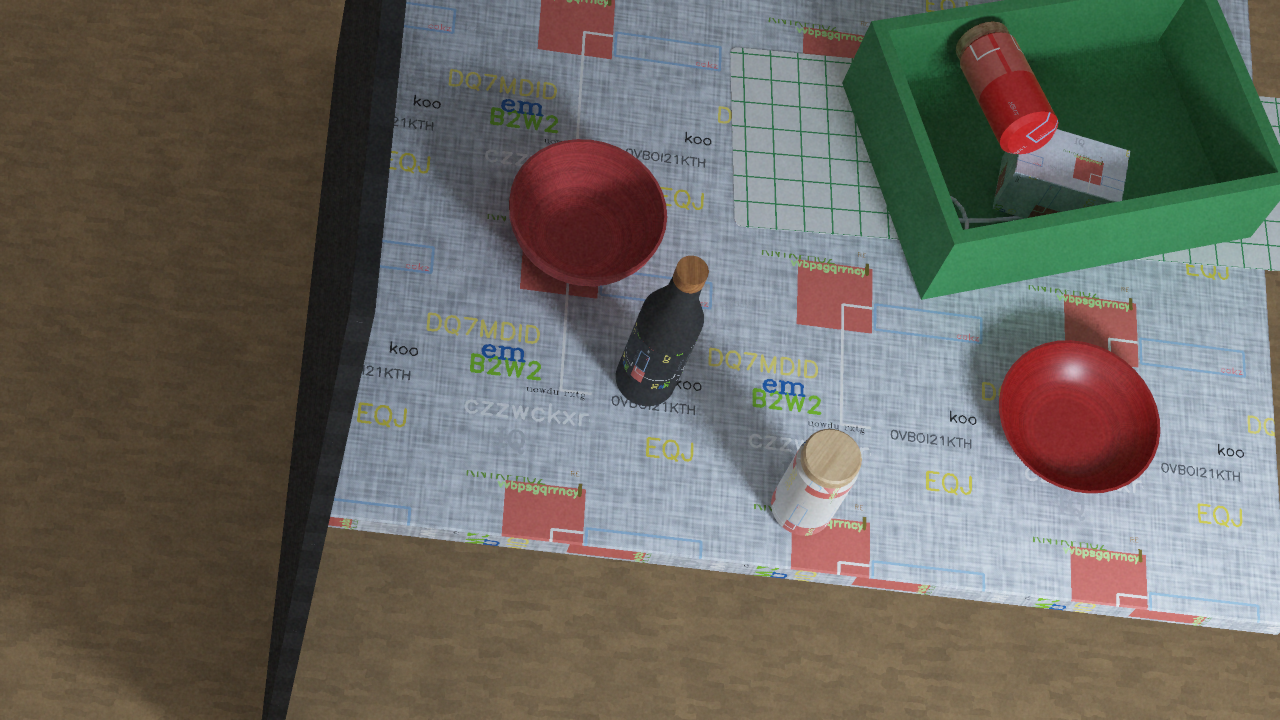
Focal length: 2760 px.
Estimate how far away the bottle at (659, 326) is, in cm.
258.5
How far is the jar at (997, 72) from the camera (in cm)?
290.0
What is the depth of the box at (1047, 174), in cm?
278.2
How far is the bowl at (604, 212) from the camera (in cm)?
272.5
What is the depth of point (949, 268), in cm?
274.7
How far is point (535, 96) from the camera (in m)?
2.823
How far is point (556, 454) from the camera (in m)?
2.653
